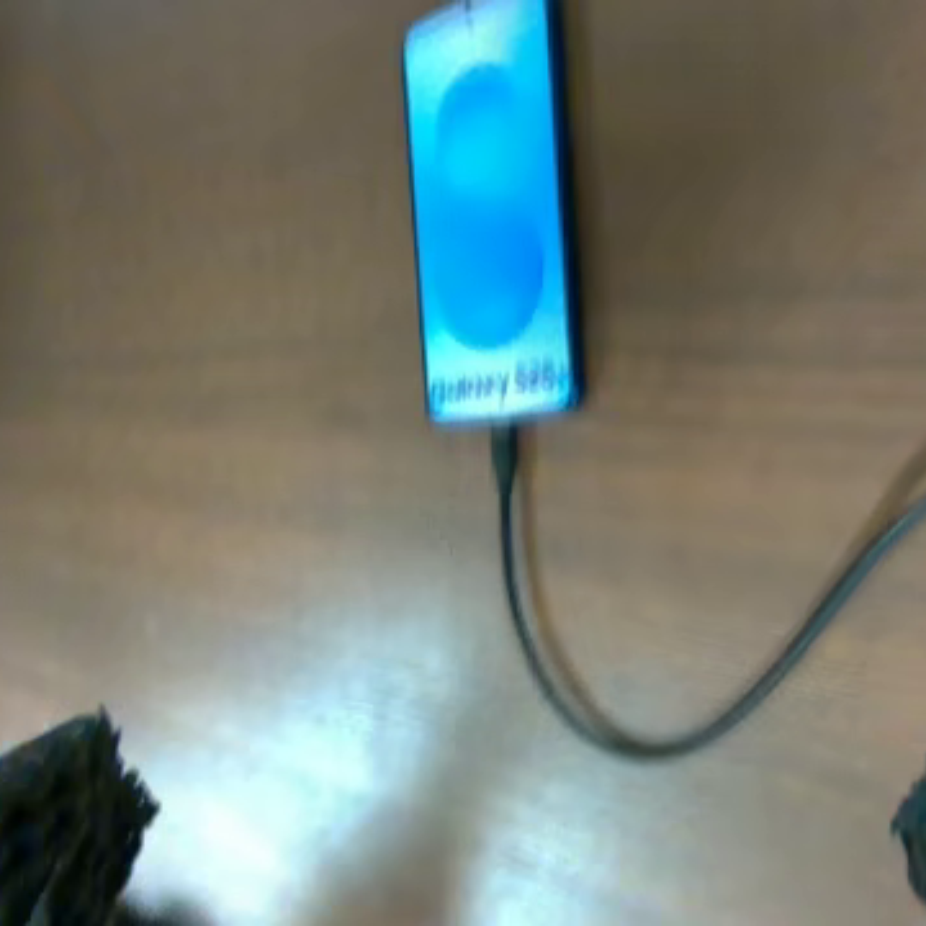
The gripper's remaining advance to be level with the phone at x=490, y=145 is 26.4 cm.
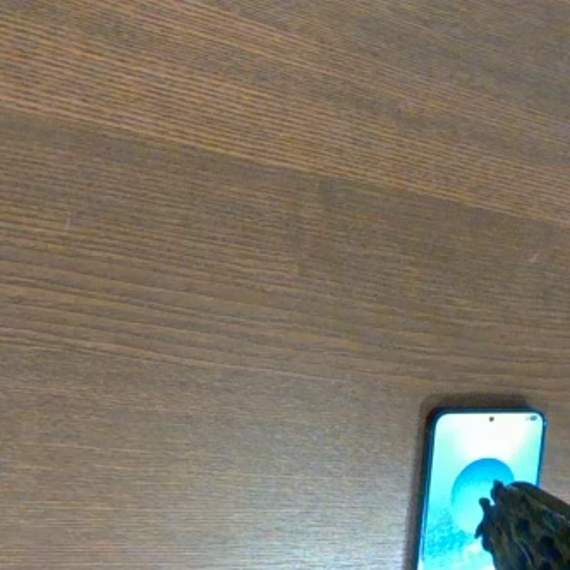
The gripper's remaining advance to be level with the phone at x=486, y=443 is 18.1 cm.
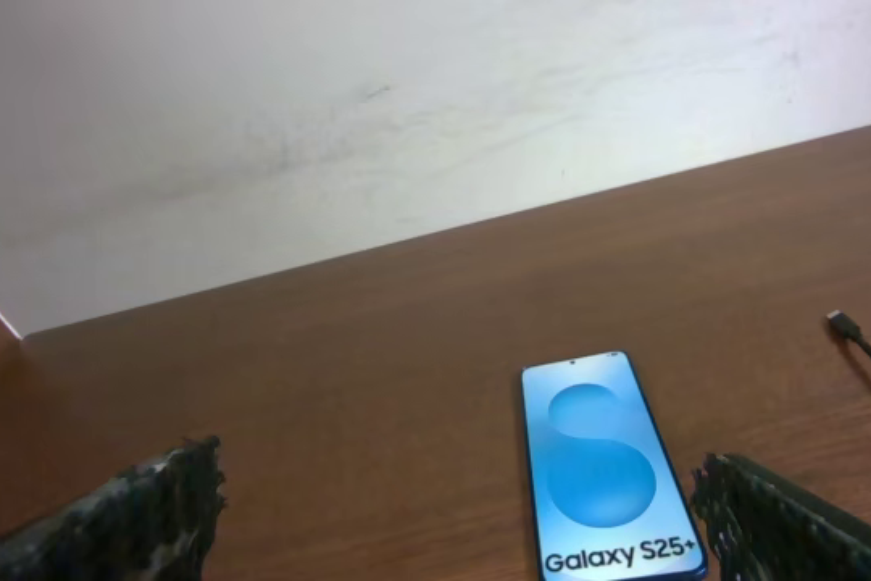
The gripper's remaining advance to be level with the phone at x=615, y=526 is 10.5 cm.
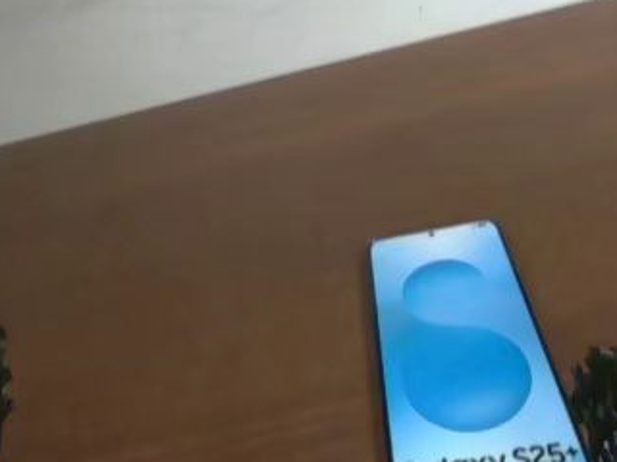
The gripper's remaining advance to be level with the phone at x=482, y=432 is 10.5 cm.
